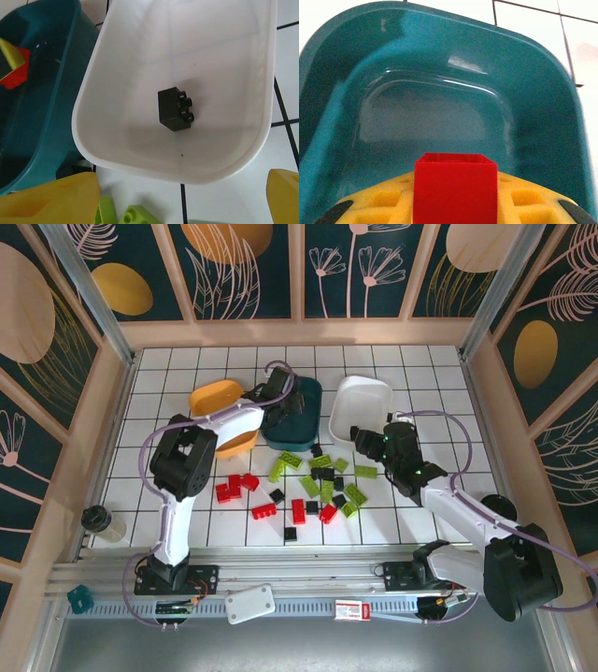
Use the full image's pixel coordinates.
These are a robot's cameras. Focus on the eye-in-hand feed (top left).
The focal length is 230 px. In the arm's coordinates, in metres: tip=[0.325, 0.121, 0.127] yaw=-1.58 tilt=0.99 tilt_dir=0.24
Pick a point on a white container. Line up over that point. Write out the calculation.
White container: pixel (223, 26)
Where the gripper would land: (231, 200)
Error right in the image ≈ 0.015 m (measured in the arm's xy plane; from this camera angle, the point appears left of the landing spot)
Error up in the image ≈ 0.178 m
Image right, in the arm's axes = (cos(yaw), sin(yaw)) = (cos(-1.58), sin(-1.58)) = (-0.009, -1.000)
Image up, in the arm's axes = (-sin(yaw), cos(yaw)) = (1.000, -0.009)
Move = error right × image right + error up × image up = 0.015 × (-0.009, -1.000) + 0.178 × (1.000, -0.009) = (0.178, -0.017) m
New position = tip + move = (0.325, 0.121) + (0.178, -0.017) = (0.503, 0.104) m
Distance to move = √(0.178² + (-0.017)²) = 0.179 m
Lined up before the move (within 0.02 m)? 0.179 ≥ 0.02, so no
